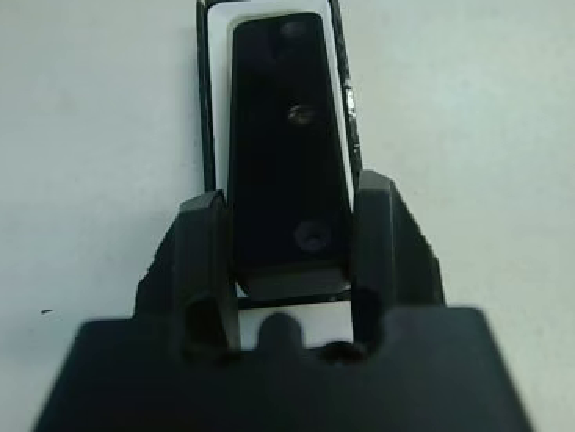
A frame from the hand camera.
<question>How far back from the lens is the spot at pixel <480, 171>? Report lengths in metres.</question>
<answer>0.165</answer>
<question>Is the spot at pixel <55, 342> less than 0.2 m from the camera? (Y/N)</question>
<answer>Y</answer>
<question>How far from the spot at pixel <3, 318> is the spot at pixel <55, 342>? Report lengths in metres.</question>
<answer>0.020</answer>
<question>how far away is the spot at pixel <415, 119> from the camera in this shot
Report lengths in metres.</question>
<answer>0.171</answer>
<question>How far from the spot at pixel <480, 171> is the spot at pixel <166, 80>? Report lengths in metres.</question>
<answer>0.121</answer>
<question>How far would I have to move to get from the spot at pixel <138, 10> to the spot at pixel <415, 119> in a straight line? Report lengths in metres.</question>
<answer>0.118</answer>
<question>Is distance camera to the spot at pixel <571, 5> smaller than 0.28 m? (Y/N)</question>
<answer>Y</answer>
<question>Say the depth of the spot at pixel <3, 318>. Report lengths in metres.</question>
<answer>0.160</answer>
